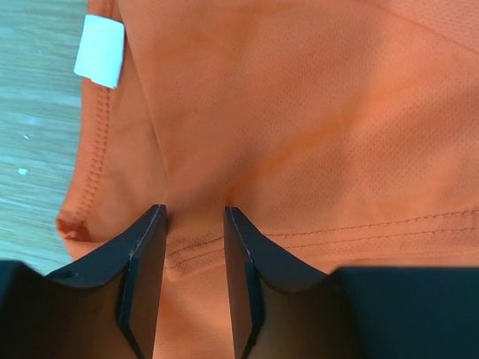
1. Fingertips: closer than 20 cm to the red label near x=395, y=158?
no red label in this image
